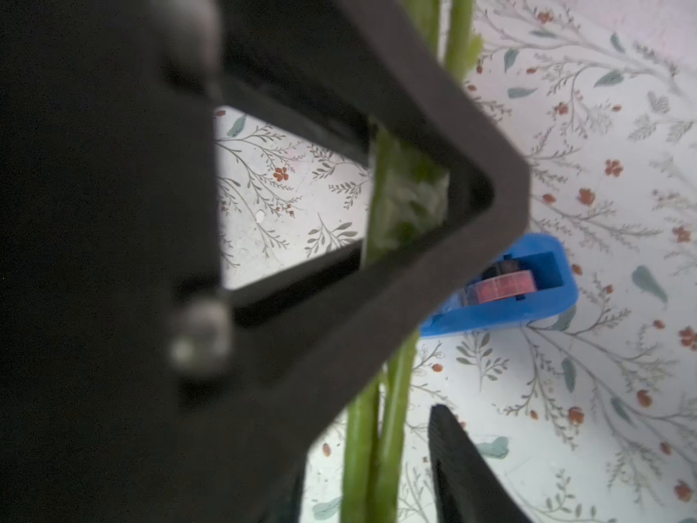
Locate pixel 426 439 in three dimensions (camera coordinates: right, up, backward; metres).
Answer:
(0.058, -0.122, -0.213)

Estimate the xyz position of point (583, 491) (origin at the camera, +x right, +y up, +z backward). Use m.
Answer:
(0.164, -0.149, -0.194)

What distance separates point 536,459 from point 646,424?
8.5 cm

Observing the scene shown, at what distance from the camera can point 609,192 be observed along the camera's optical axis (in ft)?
0.796

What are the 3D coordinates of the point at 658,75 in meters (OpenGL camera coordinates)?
(0.310, 0.173, -0.266)

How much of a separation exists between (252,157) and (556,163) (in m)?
0.284

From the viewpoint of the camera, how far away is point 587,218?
0.239 meters

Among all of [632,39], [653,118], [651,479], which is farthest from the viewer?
[632,39]

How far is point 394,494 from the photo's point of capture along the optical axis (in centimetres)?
7.3

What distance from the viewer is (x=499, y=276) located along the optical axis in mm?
186

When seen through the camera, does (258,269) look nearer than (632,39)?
Yes

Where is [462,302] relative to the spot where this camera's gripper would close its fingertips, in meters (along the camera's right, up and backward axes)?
(0.072, 0.023, -0.104)

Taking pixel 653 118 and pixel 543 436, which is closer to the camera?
pixel 543 436

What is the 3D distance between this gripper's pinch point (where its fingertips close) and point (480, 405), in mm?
158

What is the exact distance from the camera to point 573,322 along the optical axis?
0.724 ft

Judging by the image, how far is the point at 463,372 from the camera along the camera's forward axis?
0.725ft

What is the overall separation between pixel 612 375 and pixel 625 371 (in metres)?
0.011

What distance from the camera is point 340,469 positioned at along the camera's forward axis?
215 millimetres

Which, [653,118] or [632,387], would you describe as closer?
[632,387]

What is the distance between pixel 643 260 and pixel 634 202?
0.161 feet

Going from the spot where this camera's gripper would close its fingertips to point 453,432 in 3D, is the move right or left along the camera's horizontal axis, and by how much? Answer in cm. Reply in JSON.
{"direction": "right", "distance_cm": 2.1}

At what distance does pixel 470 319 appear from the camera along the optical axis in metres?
0.195

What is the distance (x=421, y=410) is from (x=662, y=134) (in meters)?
0.325

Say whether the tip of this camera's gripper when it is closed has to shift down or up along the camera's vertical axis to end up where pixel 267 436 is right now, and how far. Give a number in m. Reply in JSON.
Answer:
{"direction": "up", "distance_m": 0.033}

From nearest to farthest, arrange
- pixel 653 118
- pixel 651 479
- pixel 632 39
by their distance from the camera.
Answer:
pixel 651 479 < pixel 653 118 < pixel 632 39

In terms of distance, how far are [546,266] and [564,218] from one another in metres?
0.081

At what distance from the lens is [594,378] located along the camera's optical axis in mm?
210
